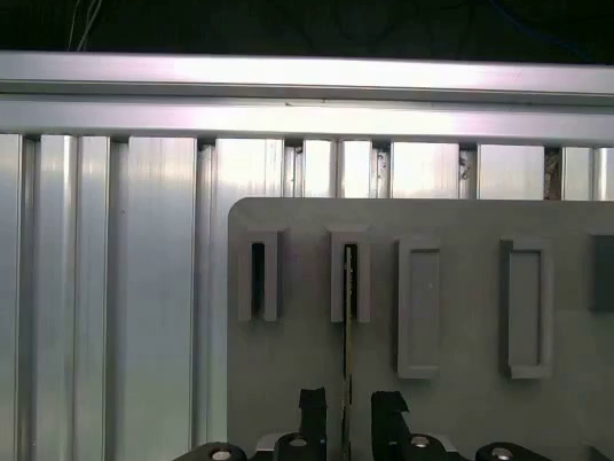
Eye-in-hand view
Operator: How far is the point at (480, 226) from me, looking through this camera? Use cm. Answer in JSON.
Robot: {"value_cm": 19.7}
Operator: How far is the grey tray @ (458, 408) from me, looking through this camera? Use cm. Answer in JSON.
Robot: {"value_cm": 19.7}
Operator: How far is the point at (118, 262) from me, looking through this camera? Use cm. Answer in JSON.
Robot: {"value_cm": 21.0}
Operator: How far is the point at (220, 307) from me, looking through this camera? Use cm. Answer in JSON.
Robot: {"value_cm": 20.7}
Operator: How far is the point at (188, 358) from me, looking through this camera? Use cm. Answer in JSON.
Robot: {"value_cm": 20.8}
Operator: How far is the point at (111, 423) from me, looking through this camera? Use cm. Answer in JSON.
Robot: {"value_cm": 20.9}
